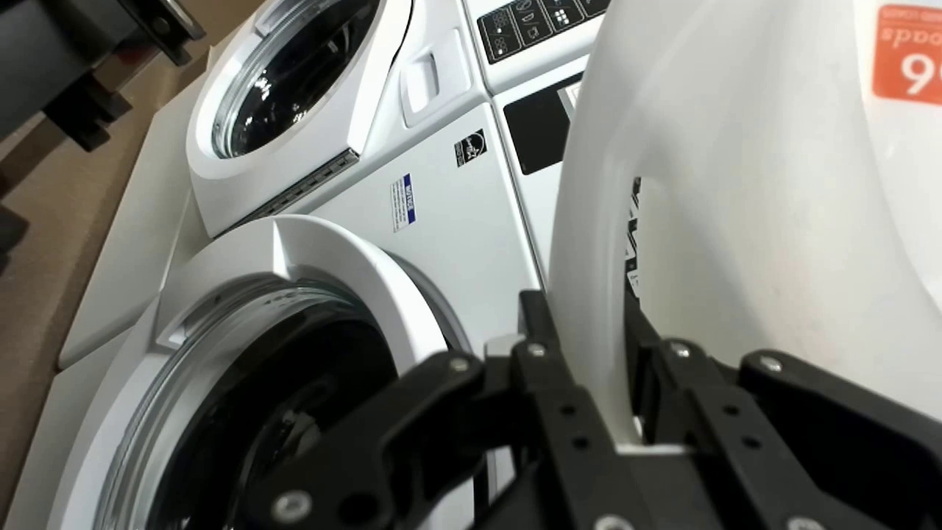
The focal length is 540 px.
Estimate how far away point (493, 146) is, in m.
0.55
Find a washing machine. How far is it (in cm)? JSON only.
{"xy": [338, 291], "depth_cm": 49.0}
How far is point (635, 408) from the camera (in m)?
0.14
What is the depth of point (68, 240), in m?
0.99
